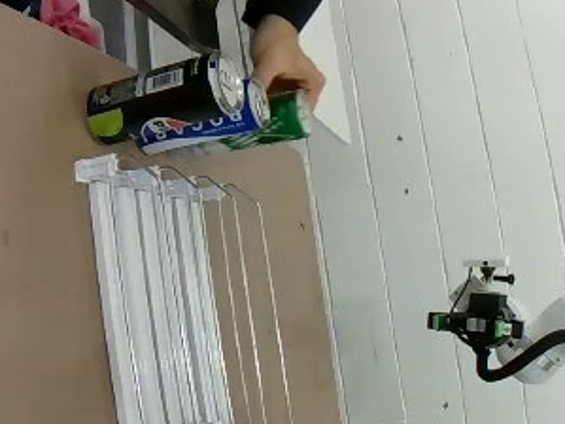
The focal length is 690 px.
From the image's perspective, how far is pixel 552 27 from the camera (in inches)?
80.68

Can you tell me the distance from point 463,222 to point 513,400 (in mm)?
576

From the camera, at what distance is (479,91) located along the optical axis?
210.2 centimetres

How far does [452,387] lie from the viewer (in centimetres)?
203.2

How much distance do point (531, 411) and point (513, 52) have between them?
3.748ft

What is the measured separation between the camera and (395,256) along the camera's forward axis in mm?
2127

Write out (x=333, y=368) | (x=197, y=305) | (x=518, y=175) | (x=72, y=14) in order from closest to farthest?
(x=197, y=305)
(x=333, y=368)
(x=72, y=14)
(x=518, y=175)

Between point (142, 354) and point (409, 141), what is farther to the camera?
point (409, 141)

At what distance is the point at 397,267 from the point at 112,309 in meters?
1.63

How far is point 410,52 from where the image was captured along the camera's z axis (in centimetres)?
218.6

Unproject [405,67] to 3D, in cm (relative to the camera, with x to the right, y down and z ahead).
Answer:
(39.6, -47.7, 218.6)

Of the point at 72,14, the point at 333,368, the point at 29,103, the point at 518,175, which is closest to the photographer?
the point at 29,103

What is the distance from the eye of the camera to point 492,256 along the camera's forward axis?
2.03 meters

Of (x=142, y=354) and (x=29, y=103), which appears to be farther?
(x=142, y=354)

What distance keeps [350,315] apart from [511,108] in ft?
2.73

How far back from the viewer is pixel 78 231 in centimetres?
56.2

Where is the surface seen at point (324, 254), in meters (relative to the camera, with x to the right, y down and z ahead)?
(0.133, 0.136, 2.201)

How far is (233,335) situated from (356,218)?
4.587 ft

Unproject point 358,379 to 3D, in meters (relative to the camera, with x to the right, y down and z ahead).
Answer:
(0.237, 0.531, 2.126)

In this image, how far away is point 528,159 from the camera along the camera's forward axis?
203.0cm

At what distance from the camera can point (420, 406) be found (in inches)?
81.00

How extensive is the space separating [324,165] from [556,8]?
3.055ft

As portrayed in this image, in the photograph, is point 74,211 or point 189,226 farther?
point 189,226
